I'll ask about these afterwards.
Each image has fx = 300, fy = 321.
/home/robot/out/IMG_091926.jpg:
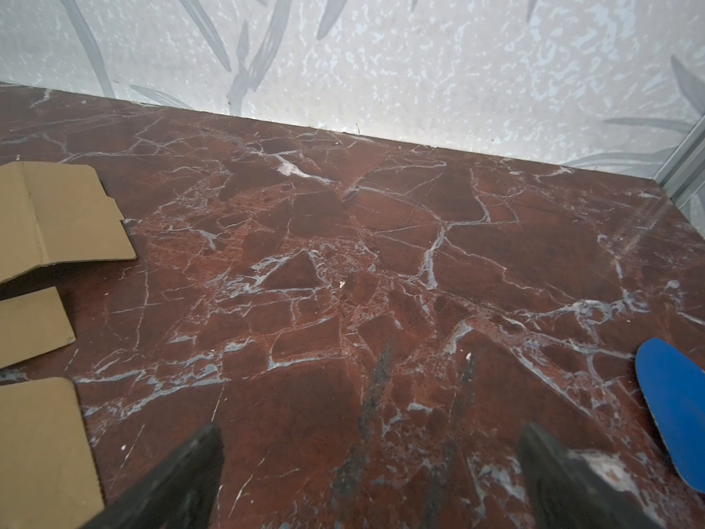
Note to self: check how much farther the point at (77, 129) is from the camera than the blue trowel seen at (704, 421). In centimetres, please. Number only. 21.3
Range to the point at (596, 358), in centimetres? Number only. 19.7
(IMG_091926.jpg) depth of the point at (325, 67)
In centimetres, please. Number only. 39.2
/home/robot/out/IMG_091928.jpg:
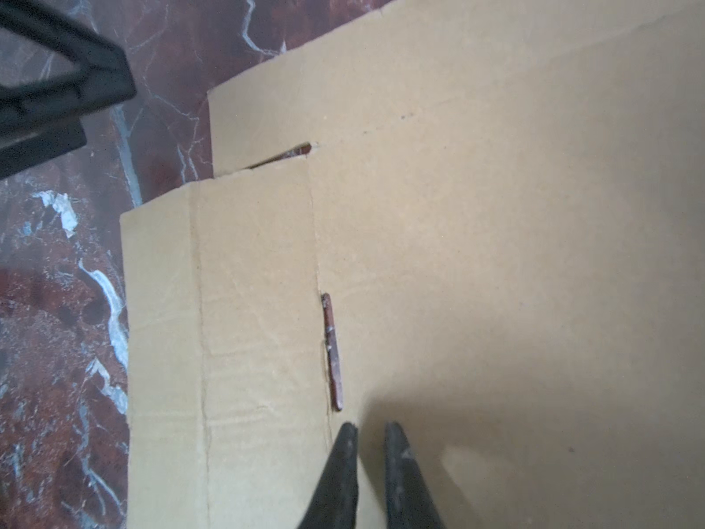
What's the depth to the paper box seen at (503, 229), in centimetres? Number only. 9.3
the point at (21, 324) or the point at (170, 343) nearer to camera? point at (170, 343)
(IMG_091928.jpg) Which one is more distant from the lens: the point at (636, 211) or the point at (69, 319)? point at (69, 319)
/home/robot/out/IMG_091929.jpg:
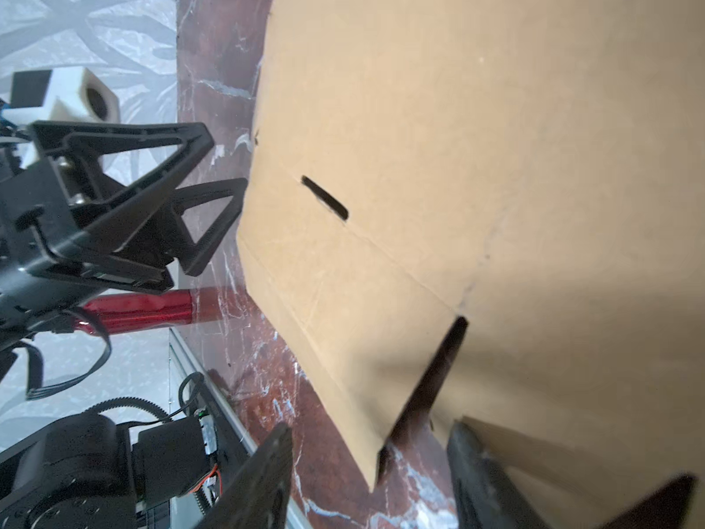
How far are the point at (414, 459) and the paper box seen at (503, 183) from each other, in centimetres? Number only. 10.1
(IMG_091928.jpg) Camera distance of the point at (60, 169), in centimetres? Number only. 19.5
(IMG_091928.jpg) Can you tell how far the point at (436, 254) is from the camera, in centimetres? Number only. 10.0
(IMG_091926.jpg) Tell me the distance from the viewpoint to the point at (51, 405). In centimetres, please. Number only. 17.1
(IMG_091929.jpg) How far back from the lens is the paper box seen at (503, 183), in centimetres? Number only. 7.9
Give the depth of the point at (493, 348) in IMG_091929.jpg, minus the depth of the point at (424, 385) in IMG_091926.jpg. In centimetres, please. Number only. -9.6
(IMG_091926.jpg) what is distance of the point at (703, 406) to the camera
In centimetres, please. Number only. 17.2
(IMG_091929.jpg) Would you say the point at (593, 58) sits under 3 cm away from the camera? no
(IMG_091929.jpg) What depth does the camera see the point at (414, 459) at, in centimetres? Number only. 11.7
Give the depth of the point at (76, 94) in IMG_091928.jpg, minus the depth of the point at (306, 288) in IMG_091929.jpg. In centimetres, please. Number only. -6.0
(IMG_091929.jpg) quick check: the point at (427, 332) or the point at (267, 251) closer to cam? point at (427, 332)
